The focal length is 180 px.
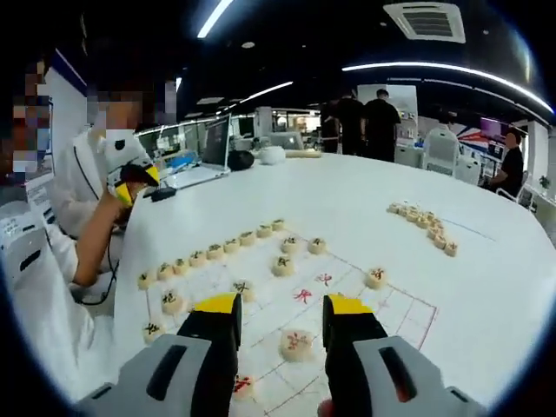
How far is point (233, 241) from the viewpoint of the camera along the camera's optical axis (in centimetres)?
27.9

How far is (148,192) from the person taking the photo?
0.628 metres

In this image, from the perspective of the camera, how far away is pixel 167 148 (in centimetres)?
457.2

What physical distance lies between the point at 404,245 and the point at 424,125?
5.219m

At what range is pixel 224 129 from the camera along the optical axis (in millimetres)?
708

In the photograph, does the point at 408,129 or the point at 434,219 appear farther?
the point at 408,129

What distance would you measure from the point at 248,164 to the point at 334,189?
484 mm

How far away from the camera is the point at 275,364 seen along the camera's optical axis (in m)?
0.115

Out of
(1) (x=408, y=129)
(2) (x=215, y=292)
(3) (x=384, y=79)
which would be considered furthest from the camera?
(3) (x=384, y=79)

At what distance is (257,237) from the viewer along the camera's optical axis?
0.302 m

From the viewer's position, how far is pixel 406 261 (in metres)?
0.210

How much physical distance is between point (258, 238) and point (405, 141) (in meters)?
3.858

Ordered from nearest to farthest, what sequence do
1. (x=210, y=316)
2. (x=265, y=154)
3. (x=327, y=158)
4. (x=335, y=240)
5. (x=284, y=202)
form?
(x=210, y=316) < (x=335, y=240) < (x=284, y=202) < (x=265, y=154) < (x=327, y=158)

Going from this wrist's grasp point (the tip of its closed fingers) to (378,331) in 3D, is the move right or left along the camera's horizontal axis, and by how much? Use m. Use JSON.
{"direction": "right", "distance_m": 0.032}

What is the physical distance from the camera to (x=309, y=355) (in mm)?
120

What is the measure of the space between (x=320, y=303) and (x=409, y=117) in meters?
4.137

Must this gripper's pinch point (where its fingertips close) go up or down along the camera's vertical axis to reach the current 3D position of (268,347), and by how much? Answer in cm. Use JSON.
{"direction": "down", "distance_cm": 6.6}

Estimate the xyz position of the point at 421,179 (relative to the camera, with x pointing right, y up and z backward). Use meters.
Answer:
(0.561, 0.125, -0.569)

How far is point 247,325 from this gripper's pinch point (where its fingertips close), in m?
0.077

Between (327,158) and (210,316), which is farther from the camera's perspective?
(327,158)

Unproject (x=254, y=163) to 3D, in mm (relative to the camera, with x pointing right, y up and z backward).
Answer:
(-138, 253, -963)

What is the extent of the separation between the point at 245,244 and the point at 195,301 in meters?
0.124

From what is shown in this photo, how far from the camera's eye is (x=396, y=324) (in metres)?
0.130

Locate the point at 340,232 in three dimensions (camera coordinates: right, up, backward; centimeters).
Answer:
(10.1, -3.6, -29.8)

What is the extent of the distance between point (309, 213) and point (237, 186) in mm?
306

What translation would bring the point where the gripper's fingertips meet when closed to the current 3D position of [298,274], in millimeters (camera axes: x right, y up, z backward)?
(11, -24, -90)

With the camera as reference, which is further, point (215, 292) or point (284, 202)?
point (284, 202)
